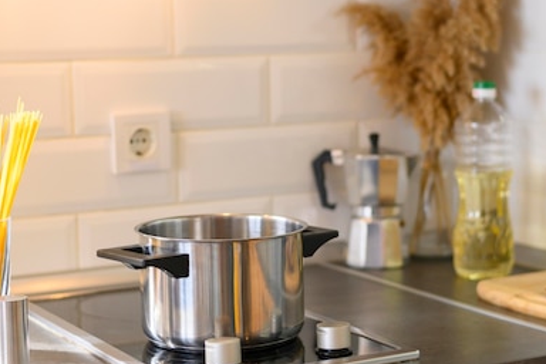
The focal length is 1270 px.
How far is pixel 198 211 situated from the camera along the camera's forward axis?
196 centimetres

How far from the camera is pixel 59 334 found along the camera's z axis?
1.56 m

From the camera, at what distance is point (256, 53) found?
6.47 ft

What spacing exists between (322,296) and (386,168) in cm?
27

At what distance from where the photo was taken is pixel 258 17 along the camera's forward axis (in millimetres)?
1962

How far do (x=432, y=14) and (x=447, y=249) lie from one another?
38cm

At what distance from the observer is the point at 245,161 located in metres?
1.98

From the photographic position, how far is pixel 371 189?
1.96 meters

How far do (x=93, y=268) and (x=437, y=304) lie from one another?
1.70ft

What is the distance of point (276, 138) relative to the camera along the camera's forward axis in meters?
2.00

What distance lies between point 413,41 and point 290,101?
8.5 inches

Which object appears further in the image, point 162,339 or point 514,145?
point 514,145

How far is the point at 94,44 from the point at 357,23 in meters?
0.44

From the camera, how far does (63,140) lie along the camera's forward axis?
6.04 ft

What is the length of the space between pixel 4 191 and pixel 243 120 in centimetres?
56

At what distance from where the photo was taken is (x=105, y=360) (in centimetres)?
143

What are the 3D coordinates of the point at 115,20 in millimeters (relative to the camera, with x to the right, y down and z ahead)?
(-229, -236, 1855)

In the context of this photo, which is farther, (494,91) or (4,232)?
(494,91)

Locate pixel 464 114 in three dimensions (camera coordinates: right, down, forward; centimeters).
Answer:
(30, -11, 201)

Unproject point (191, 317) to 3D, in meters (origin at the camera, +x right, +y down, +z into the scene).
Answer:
(-0.09, 0.15, 1.43)

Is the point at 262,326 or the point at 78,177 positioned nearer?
the point at 262,326
